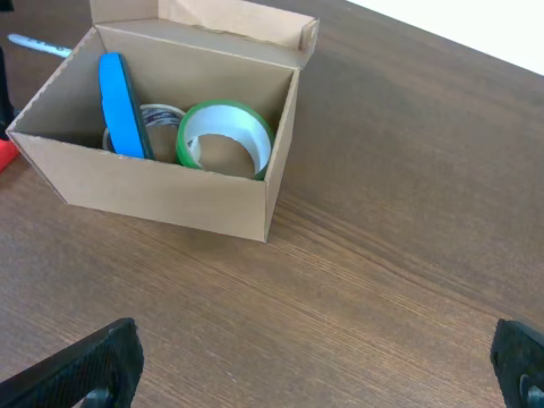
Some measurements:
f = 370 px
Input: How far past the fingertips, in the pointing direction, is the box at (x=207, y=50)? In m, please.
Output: 0.293 meters
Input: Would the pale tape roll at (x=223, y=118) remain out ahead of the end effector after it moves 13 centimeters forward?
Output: yep
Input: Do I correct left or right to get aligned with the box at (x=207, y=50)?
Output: left
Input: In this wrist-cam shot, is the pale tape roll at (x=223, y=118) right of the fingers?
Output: nope
